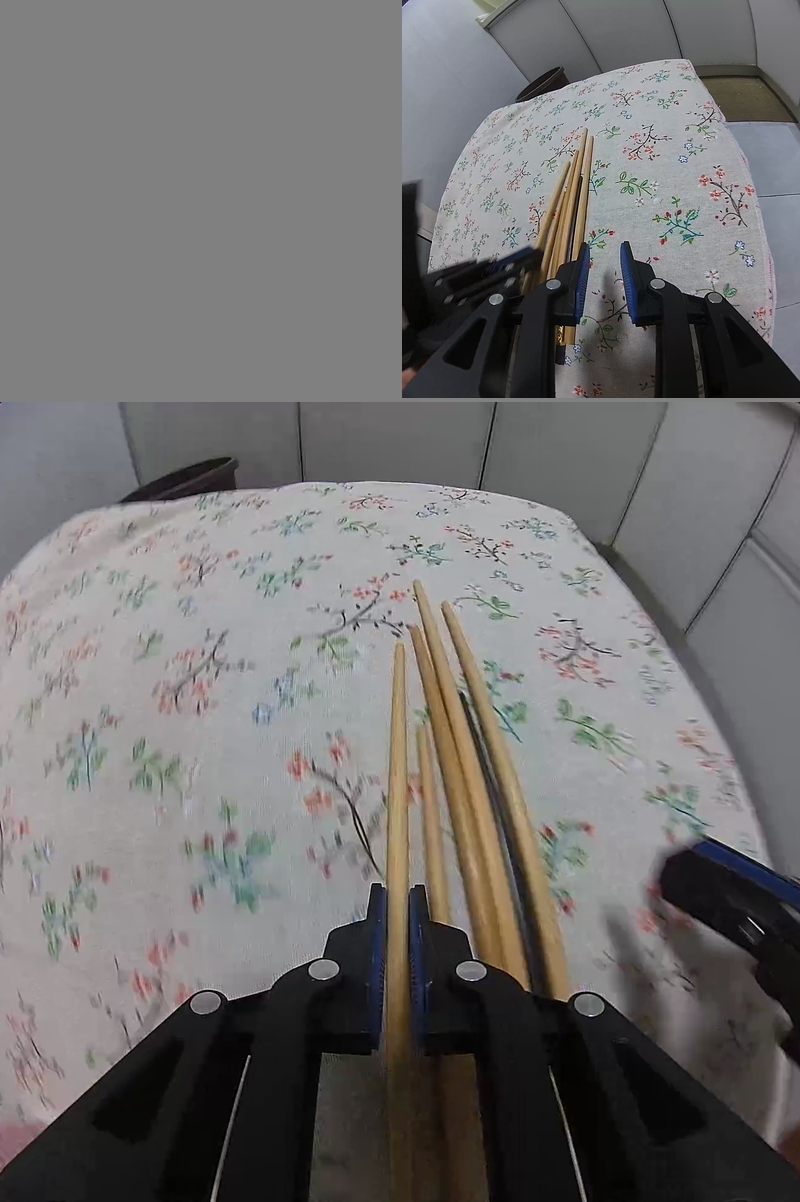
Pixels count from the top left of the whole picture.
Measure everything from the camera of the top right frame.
Of the dark round bin @ (x=543, y=84) and the spot at pixel (x=637, y=183), the camera is farther from the dark round bin @ (x=543, y=84).
The depth gap between the spot at pixel (x=734, y=248) and the farther spot at pixel (x=482, y=135) is 33.4 cm.
Relative to the camera, the spot at pixel (x=503, y=175) sits at a depth of 30.7 cm.
The spot at pixel (x=643, y=140) and the dark round bin @ (x=543, y=84) are 60.9 cm apart.
Of the spot at pixel (x=691, y=95) and the spot at pixel (x=469, y=144), the camera is farther from the spot at pixel (x=469, y=144).
In camera coordinates, the spot at pixel (x=643, y=140) has a depth of 20.2 cm.
